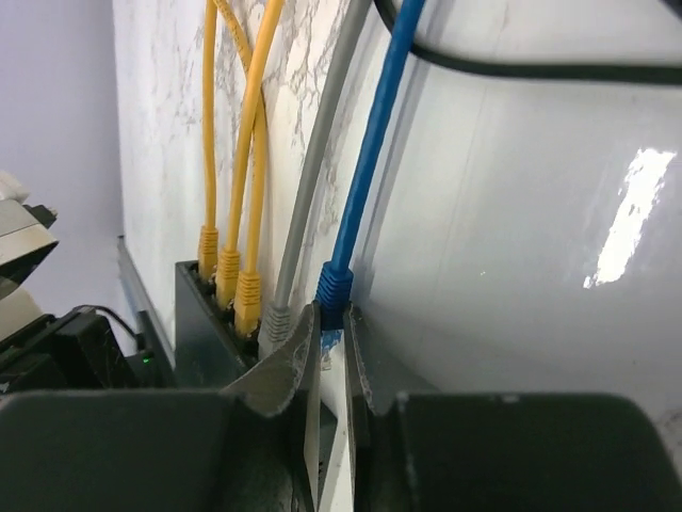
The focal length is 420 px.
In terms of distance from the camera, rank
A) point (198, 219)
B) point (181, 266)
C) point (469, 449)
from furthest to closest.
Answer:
point (198, 219)
point (181, 266)
point (469, 449)

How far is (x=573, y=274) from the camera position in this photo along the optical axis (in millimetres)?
87

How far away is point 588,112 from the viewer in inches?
3.21

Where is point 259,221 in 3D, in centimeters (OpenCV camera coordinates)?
(-3.8, -1.7, 19.9)

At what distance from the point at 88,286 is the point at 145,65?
0.45 metres

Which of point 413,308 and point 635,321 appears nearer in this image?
point 635,321

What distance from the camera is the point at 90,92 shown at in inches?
23.03

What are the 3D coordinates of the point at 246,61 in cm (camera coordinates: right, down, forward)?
(-4.4, -9.4, 19.8)

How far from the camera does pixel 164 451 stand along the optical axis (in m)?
0.03

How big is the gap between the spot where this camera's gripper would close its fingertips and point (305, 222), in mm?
41

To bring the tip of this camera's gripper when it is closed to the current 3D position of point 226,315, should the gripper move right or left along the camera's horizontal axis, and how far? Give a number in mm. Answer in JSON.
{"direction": "left", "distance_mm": 60}

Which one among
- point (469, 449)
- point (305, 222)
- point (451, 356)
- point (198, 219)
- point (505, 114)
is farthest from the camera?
point (198, 219)

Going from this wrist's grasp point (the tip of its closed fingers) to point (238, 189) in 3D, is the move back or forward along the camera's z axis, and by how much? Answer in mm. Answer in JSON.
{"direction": "forward", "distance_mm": 61}

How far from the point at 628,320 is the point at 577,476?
0.06 m

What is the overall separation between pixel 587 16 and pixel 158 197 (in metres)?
0.40

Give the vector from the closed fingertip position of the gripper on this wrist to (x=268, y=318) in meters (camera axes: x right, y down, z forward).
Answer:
(-0.029, 0.006, 0.032)

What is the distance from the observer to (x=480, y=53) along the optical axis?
0.10m

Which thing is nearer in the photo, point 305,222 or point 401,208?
point 401,208

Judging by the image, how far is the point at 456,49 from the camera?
0.11 m

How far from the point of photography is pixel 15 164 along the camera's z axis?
574 mm

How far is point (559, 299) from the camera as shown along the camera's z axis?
0.09 m

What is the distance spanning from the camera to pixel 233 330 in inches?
8.47

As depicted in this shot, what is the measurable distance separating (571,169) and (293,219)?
0.10m

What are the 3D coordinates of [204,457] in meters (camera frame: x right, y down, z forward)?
(-0.010, 0.015, 0.031)

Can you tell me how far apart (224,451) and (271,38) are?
0.565ft

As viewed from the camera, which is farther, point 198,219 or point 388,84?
point 198,219

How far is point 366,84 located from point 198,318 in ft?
0.54
